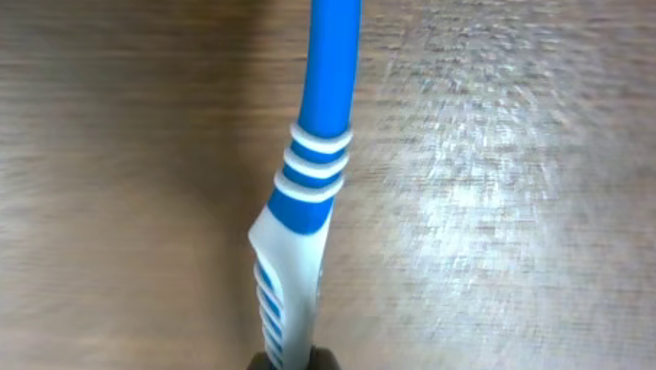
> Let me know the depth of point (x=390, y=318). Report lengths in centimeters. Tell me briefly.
Close to 13.3 cm.
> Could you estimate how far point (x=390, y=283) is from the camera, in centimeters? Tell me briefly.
12.4 cm from the camera.
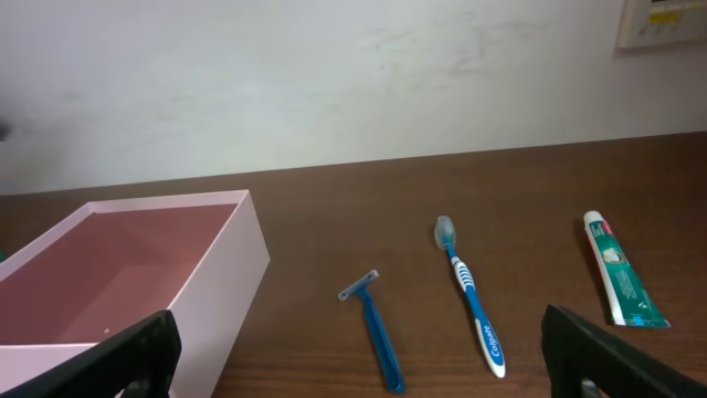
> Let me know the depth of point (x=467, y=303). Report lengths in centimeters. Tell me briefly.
Close to 32.1 cm.
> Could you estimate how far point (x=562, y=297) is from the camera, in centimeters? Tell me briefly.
31.1 cm from the camera.
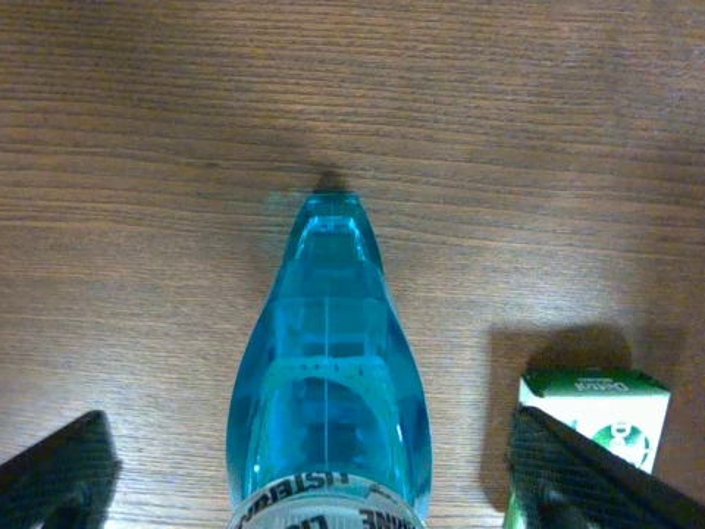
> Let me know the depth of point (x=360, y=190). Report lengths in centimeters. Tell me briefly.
Close to 20.2 cm.
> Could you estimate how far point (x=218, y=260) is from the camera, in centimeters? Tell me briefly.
20.9 cm from the camera.
